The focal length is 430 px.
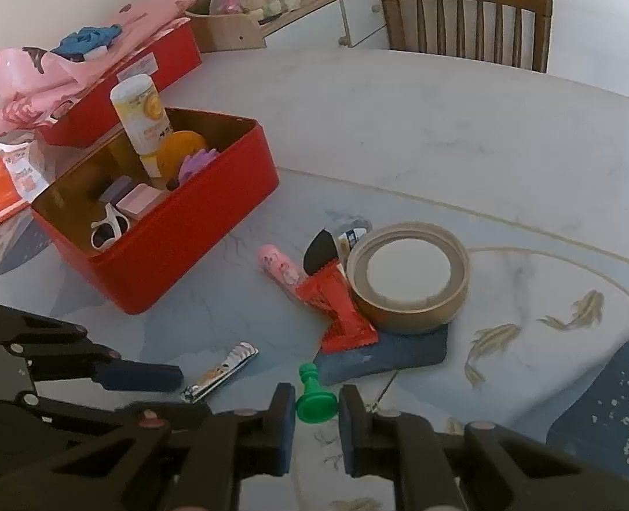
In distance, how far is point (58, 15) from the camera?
0.644 meters

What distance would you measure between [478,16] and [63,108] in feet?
3.211

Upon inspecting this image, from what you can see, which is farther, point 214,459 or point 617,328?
point 617,328

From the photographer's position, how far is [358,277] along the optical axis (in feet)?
0.861

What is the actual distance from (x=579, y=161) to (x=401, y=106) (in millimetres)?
200

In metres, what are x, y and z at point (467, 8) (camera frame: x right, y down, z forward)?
(0.392, -0.651, 0.941)

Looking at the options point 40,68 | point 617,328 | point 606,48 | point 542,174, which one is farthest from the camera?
point 606,48

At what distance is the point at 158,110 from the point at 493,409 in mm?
385

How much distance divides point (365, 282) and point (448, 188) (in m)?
0.132

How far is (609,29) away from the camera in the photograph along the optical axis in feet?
2.583

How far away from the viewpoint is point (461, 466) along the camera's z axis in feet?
0.262

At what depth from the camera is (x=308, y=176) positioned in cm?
38.8

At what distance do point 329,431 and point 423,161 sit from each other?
250 millimetres

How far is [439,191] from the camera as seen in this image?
338 mm

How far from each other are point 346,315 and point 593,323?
0.516ft

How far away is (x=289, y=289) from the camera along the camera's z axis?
28.6 centimetres

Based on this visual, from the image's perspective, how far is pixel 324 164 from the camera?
39.6 centimetres

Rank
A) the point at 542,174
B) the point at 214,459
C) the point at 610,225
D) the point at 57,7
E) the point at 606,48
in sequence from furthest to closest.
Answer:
the point at 606,48 → the point at 57,7 → the point at 542,174 → the point at 610,225 → the point at 214,459

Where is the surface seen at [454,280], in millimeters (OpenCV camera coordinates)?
(84, 14, 249)

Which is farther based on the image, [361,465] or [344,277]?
[344,277]

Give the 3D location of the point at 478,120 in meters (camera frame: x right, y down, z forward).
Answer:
(0.165, -0.140, 0.404)

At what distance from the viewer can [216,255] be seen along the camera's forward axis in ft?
1.112

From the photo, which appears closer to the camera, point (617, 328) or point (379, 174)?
point (617, 328)
